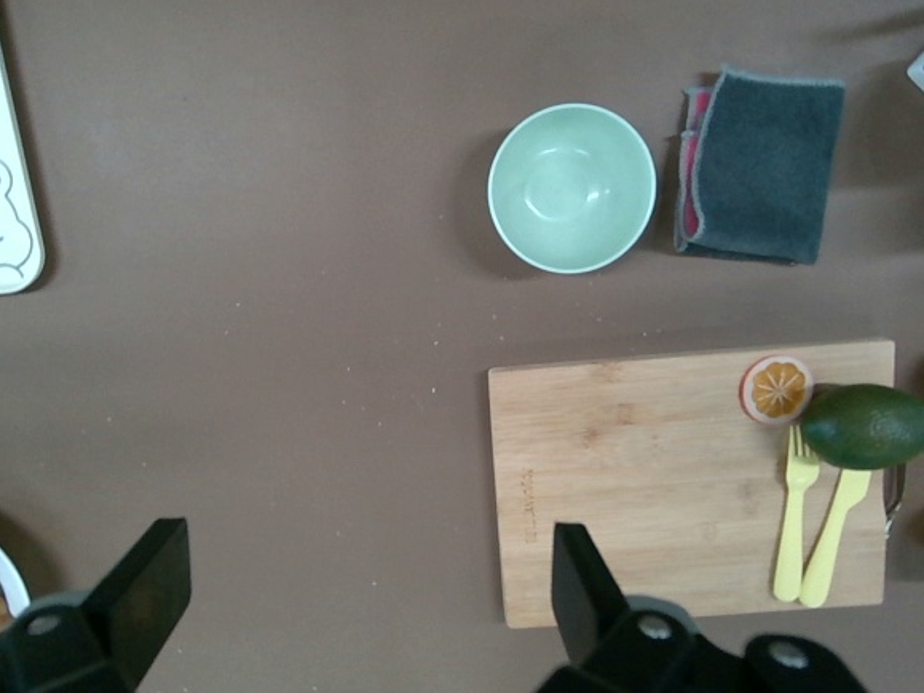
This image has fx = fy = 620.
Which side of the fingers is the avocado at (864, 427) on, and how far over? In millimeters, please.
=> Right 339 mm
